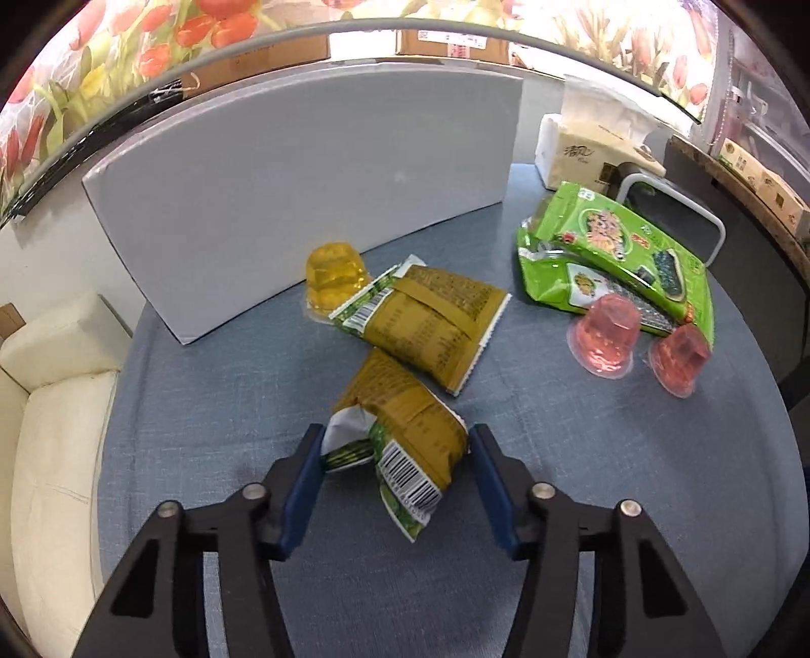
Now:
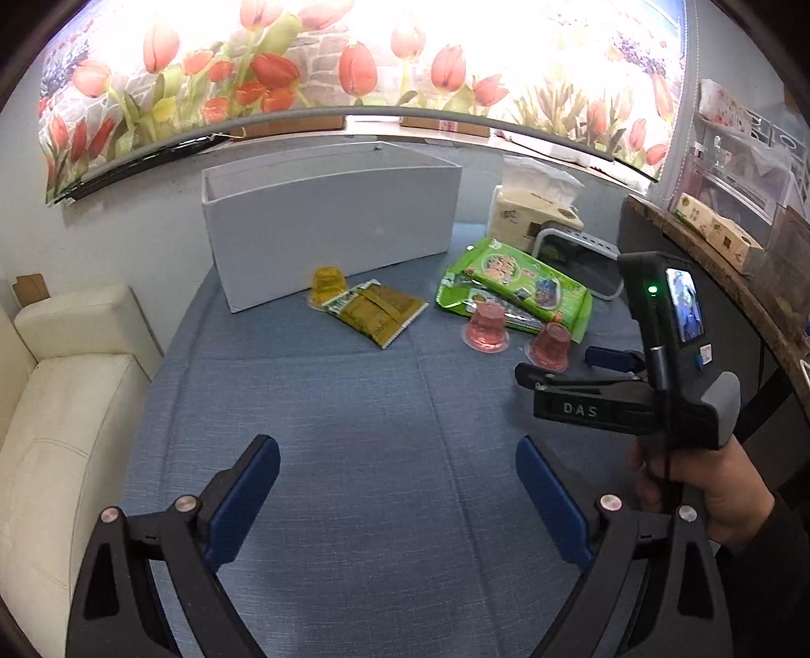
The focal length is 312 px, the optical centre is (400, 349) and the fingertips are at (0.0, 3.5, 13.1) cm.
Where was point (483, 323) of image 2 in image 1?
[615, 336]
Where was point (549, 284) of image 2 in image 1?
[667, 259]
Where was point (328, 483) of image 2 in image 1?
out of view
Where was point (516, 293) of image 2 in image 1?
[637, 274]
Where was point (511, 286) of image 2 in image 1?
[628, 263]
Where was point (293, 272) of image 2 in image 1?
[273, 264]
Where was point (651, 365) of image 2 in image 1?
out of view
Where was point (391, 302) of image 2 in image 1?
[454, 301]
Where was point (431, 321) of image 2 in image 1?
[519, 327]
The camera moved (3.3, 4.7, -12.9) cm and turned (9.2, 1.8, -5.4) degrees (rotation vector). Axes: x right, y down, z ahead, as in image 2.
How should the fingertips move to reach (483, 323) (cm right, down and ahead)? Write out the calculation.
Match in image 1: (615, 336)
Lens distortion: too large to triangulate
Depth by eye ≈ 26.6 cm
Right of the camera ≈ 7.3 cm
Down from the camera ≈ -2.3 cm
Offset = (right, down, depth) − fingertips = (7.3, -2.3, 26.6) − (0.0, 3.5, 13.1) = (7.3, -5.8, 13.5) cm
Between the fingers? no
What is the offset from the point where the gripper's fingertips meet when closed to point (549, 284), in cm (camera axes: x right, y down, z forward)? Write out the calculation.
Match in image 1: (667, 259)
Lens distortion: too large to triangulate
Depth by eye ≈ 29.6 cm
Right of the camera ≈ 15.7 cm
Down from the camera ≈ -6.8 cm
Offset = (right, down, depth) − fingertips = (15.7, -6.8, 29.6) − (0.0, 3.5, 13.1) = (15.7, -10.3, 16.5) cm
Between the fingers? no
